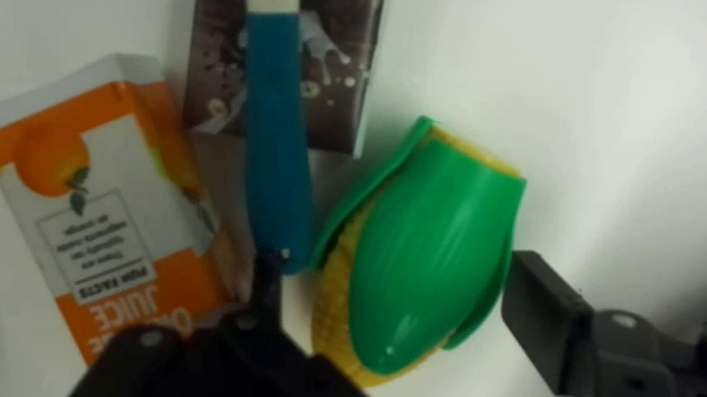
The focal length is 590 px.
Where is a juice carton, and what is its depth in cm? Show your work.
Location: (82, 141)
Edges: (28, 243), (198, 174)
Size in the image = sqrt((198 - 28)^2 + (243 - 174)^2) = 183 px
Physical size: about 4.2 cm
Depth = focal length * physical size / size in the image = 590 * 4.2 / 183 = 13.5 cm
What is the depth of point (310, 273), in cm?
18.1
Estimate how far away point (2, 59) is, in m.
0.171
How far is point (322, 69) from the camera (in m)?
0.144
